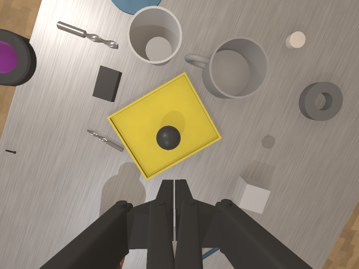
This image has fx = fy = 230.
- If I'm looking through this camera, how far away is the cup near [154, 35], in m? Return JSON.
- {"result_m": 0.382}
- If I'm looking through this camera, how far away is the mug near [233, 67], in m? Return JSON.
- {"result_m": 0.404}
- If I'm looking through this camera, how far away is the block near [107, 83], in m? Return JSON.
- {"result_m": 0.384}
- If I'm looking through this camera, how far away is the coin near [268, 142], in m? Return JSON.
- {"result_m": 0.429}
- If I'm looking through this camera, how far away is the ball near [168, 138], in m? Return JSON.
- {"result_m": 0.377}
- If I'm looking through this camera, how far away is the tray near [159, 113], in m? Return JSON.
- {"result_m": 0.413}
